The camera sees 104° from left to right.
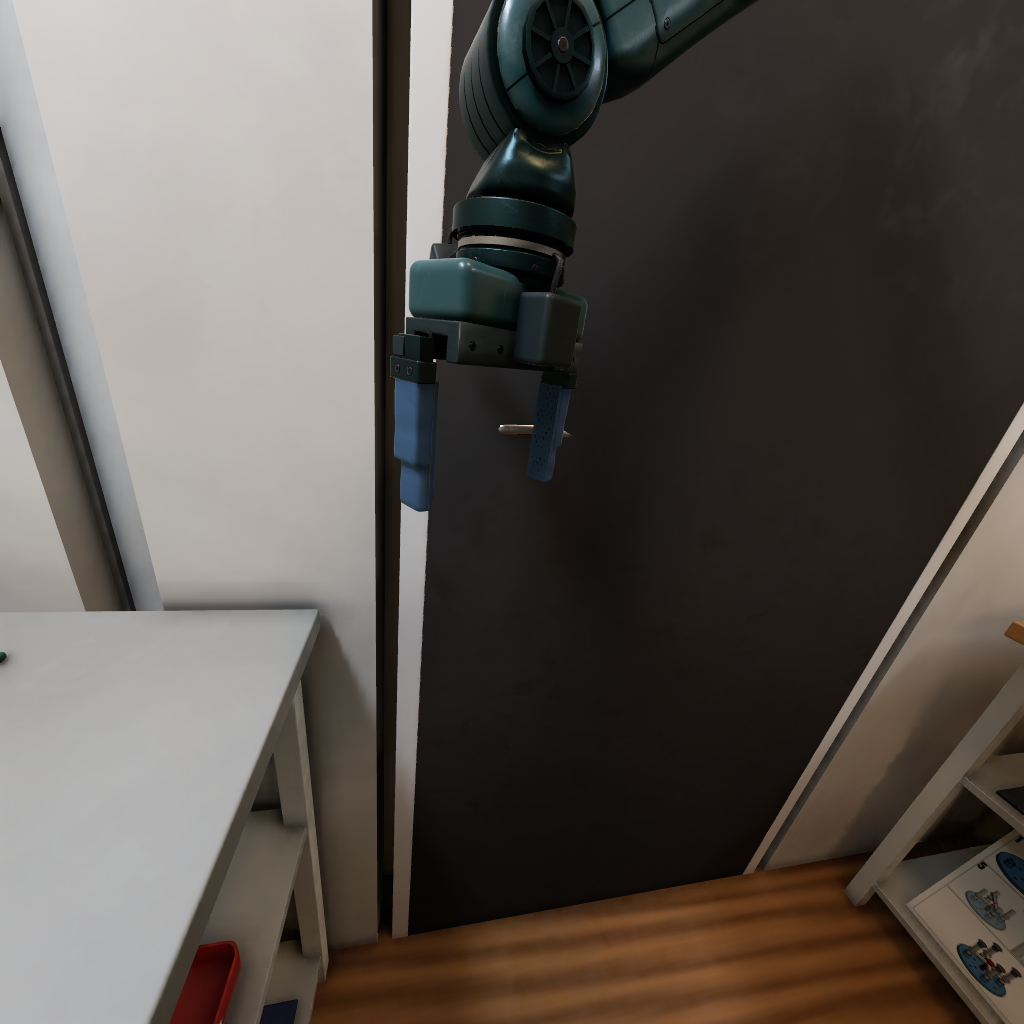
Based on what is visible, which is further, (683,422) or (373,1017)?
(373,1017)

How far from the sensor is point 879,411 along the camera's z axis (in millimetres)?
505

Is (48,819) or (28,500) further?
(28,500)

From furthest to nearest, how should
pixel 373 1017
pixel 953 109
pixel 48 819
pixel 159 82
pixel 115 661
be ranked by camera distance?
pixel 373 1017
pixel 953 109
pixel 115 661
pixel 159 82
pixel 48 819

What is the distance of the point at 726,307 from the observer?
41.8 cm

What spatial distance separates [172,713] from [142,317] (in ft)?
1.066

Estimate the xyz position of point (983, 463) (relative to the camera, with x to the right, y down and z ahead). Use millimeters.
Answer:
(680, -70, 574)

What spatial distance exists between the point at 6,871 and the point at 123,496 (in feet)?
1.317

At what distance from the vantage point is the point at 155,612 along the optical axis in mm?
418

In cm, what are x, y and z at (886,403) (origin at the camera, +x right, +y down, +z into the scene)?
(47.3, -13.7, 50.2)

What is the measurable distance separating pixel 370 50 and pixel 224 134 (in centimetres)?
12.5

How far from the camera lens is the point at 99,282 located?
0.317 m

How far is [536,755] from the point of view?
25.48 inches

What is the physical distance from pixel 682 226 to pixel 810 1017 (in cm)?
135.6

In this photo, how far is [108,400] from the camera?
1.475 ft

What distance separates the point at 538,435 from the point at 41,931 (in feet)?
1.290

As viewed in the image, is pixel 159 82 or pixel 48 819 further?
pixel 159 82

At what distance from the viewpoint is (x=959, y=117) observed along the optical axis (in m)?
0.386

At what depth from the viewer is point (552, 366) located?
225 millimetres

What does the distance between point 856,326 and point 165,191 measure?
2.213 ft

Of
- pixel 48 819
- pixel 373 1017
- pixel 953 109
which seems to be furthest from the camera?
pixel 373 1017

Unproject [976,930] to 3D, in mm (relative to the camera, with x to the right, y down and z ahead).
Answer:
(907, 817, 777)

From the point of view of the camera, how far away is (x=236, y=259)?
32.7 cm
